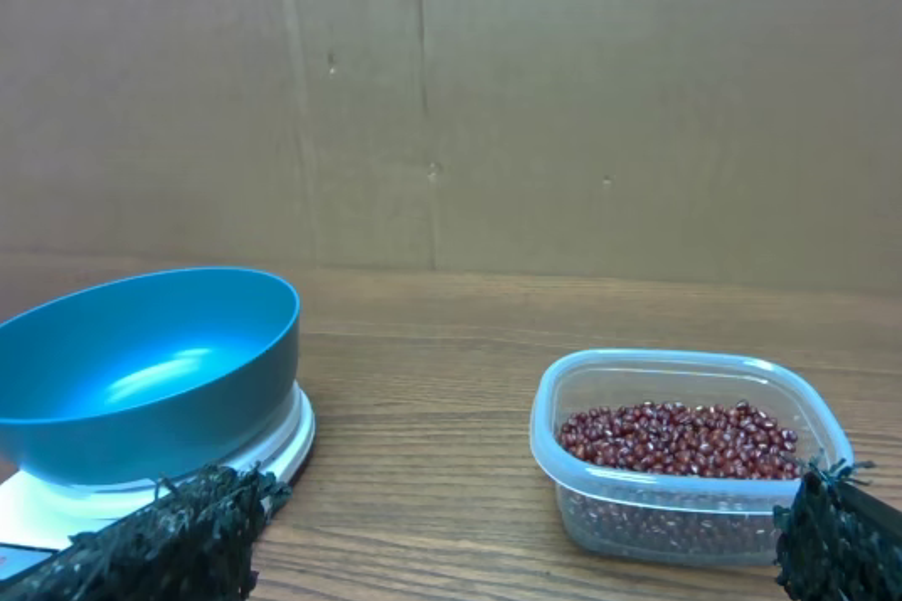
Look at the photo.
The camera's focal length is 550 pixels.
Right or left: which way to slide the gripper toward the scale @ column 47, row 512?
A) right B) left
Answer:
B)
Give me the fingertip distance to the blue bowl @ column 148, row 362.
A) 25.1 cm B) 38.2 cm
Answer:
B)
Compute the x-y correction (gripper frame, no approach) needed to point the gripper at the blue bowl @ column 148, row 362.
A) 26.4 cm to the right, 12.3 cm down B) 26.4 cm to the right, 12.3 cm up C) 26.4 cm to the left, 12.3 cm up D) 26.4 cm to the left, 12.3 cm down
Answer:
D)
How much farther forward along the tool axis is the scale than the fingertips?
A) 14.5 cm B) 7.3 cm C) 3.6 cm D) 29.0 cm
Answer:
A)
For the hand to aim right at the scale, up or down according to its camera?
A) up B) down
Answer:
B)
